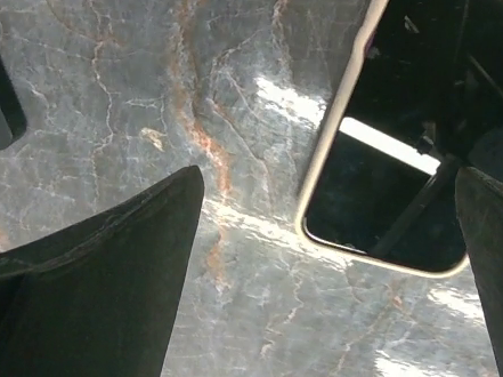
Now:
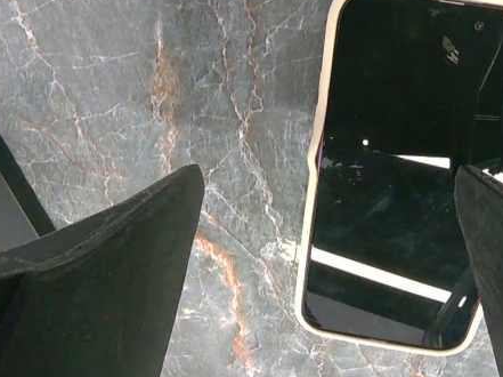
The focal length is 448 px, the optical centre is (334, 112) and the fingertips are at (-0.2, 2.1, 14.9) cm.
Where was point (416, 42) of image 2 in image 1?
out of view
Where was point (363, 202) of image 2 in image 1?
[401, 106]
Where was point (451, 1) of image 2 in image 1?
out of view
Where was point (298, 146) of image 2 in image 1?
[337, 35]
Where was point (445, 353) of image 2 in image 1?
[432, 275]
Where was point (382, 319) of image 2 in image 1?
[383, 230]
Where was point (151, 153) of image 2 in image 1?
[162, 20]
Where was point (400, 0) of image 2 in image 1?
out of view
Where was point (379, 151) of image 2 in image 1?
[435, 47]
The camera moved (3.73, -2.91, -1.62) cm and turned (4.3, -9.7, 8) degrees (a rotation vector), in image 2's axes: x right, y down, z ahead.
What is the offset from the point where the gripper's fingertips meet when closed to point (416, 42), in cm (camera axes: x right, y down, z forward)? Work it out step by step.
In image 1: out of view, so can't triangulate
Depth by eye: about 13.6 cm
Right of the camera = (x - centre x) * depth / focal length = (416 - 334) * 13.6 / 448 = 2.5 cm
Down from the camera = (y - centre y) * depth / focal length = (42 - 112) * 13.6 / 448 = -2.1 cm
From the fingertips = (right, down, depth) - fingertips = (2.5, -2.1, 13.6) - (-0.2, 2.1, 14.9) = (2.7, -4.2, -1.3) cm
If I closed now, would that point be between the fingertips? no
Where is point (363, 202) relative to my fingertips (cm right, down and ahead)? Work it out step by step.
In image 1: (401, 106)
Lens distortion: small
Without the rotation = (401, 106) rotated by (-4.3, 9.7, -8) degrees = (482, 125)
Parallax in x = 482 - 363 = 119 px
Pixels from centre = 482 - 334 = 148 px
Depth = (focal length * move right - pixels from centre * move ahead) / parallax = (448 * 3.73 - 148 * (-1.62)) / 119 = (1671.04 - (-239.76)) / 119 = 1910.8 / 119 = 16.1 cm
Right of the camera = (x - centre x) * depth / focal length = (363 - 334) * 16.1 / 448 = 1.0 cm
Down from the camera = (y - centre y) * depth / focal length = (202 - 112) * 16.1 / 448 = 3.2 cm
From the fingertips = (right, down, depth) - fingertips = (1.0, 3.2, 16.1) - (-0.2, 2.1, 14.9) = (1.2, 1.1, 1.2) cm
If I closed now, would that point be between the fingertips? maybe
